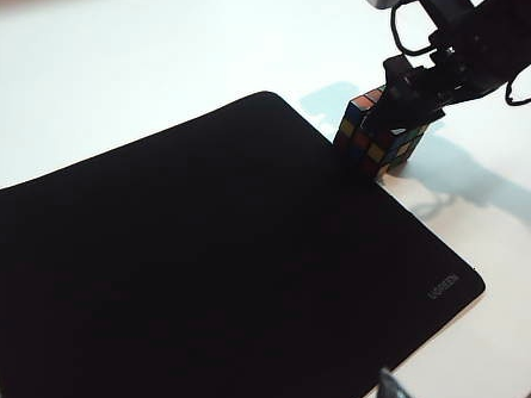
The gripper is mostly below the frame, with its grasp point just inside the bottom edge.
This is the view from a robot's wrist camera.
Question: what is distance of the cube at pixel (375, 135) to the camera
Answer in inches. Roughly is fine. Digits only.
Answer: 19

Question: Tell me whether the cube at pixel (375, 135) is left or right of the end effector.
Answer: right

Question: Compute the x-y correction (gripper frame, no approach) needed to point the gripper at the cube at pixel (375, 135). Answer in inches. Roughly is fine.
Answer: 5 right, 5 down

